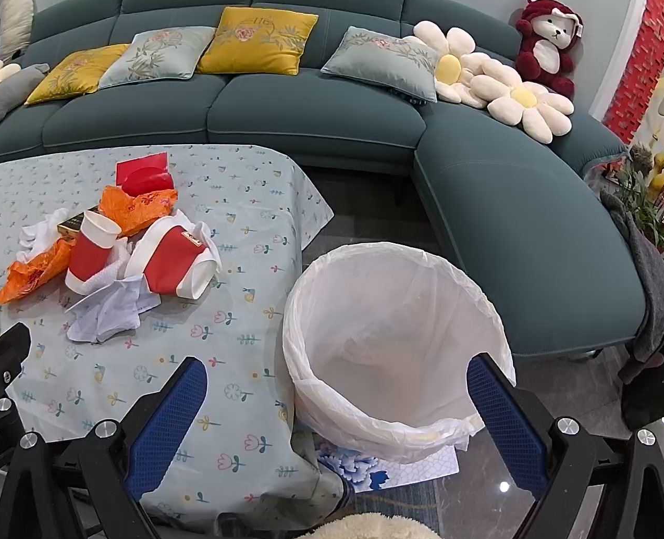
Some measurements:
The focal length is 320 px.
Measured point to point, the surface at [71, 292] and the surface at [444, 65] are 61 inches apart.
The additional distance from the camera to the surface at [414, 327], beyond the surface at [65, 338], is 8 inches.
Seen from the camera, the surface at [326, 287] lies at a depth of 15 inches.
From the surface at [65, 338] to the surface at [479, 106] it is 60 inches.
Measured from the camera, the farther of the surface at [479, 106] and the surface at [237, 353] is the surface at [479, 106].
